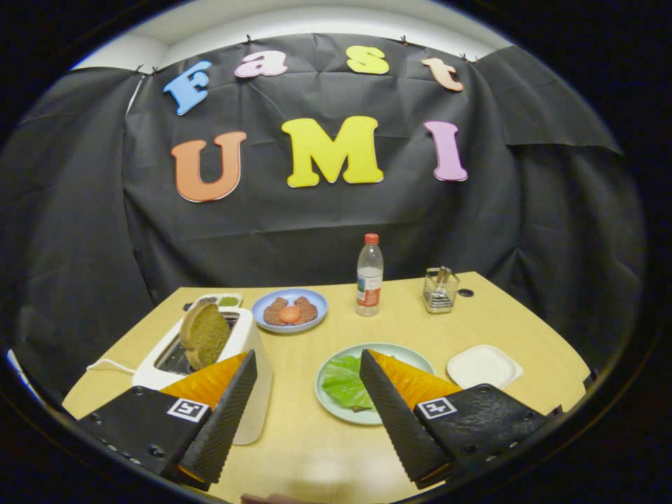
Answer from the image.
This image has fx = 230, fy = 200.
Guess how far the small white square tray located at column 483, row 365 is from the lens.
12 in
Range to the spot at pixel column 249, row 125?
26 in
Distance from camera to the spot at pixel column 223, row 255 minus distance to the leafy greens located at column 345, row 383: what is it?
19 in
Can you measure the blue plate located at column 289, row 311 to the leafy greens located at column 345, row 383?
11 in
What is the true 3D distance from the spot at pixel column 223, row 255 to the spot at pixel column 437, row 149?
38 in
